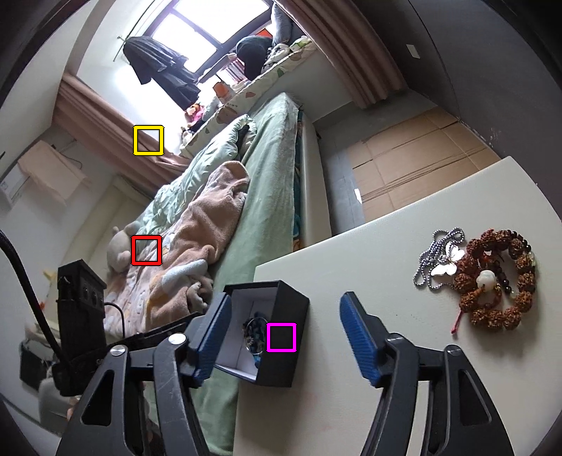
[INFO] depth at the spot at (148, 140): 155 cm
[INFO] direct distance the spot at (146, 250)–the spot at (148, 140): 123 cm
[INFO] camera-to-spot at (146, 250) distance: 100 cm
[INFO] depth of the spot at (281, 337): 21 cm
